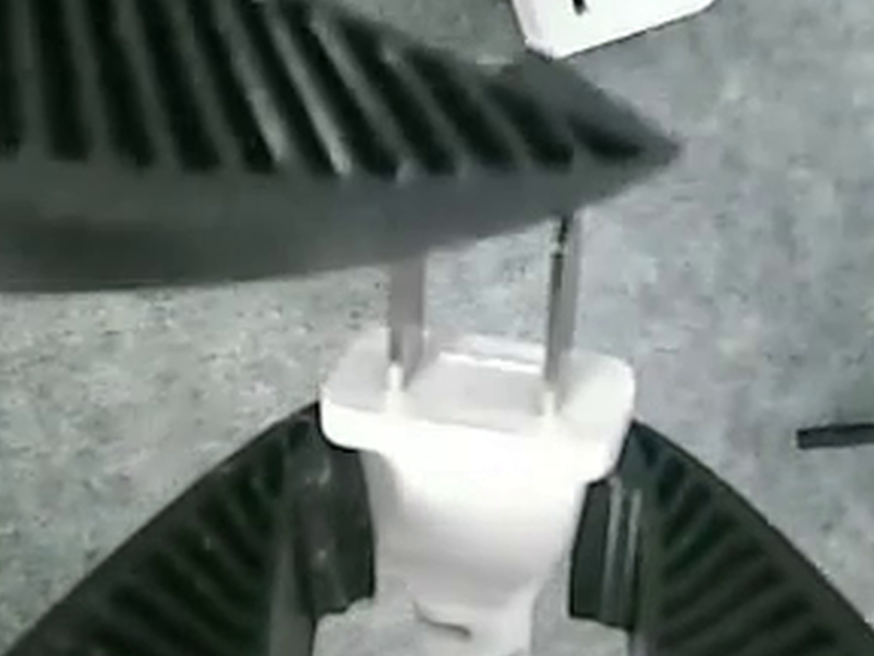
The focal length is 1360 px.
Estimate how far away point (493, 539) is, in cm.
11.6
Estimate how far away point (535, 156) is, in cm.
9.0
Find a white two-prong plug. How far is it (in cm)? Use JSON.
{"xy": [481, 432], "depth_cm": 11.4}
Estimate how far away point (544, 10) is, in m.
0.203
